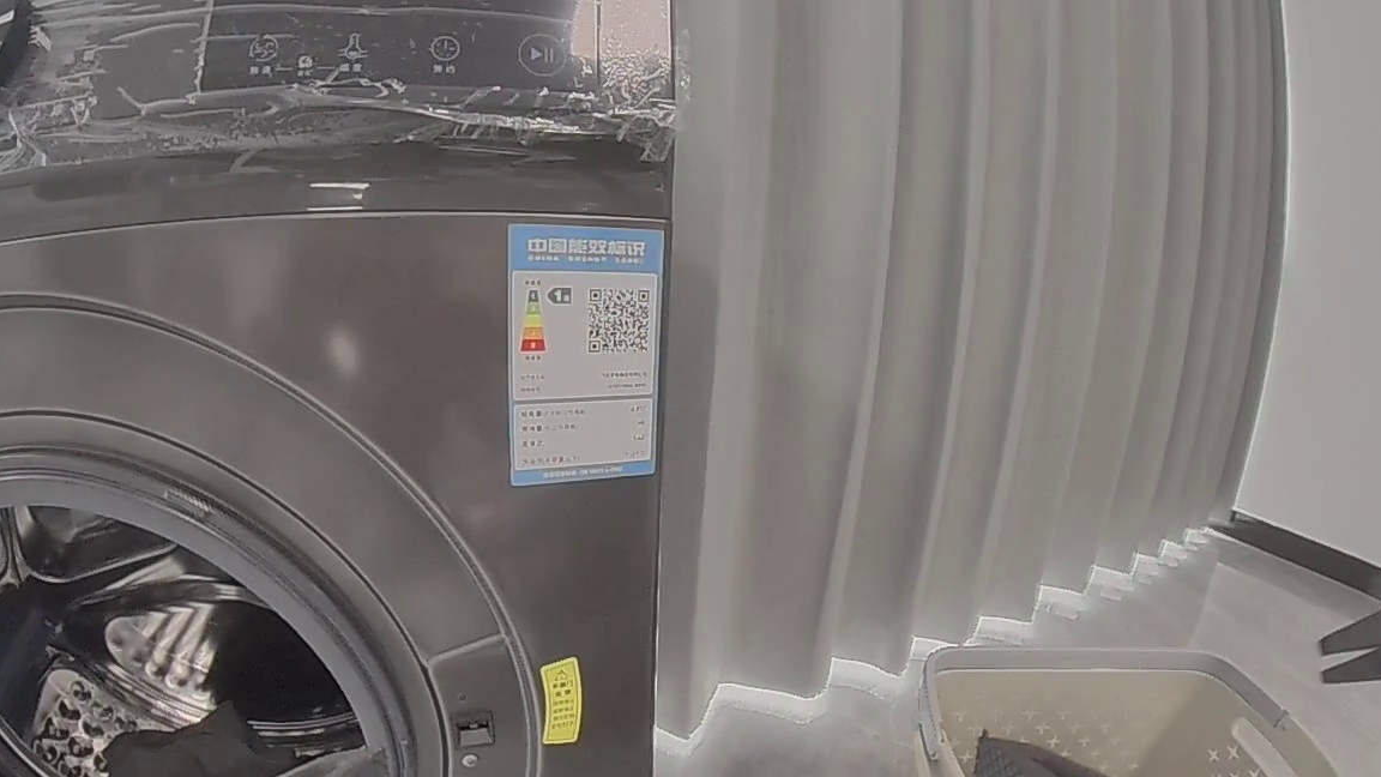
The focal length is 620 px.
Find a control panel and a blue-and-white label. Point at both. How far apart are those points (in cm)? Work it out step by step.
Control panel: pixel (309, 64), depth ~ 18.7 cm
Blue-and-white label: pixel (583, 351), depth ~ 26.1 cm
Gap across the image ~ 13.7 cm
Depth gap = 26.1 - 18.7 = 7.4 cm
Total distance = sqrt(gap across the image**2 + depth gap**2) = sqrt(13.7**2 + 7.4**2) = 15.6 cm
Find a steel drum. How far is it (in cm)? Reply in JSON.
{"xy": [116, 645], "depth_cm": 47.2}
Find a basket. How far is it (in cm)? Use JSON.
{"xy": [1103, 673], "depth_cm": 55.3}
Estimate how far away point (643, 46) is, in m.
0.229
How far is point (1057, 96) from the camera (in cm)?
87.9
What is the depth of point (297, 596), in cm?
25.2
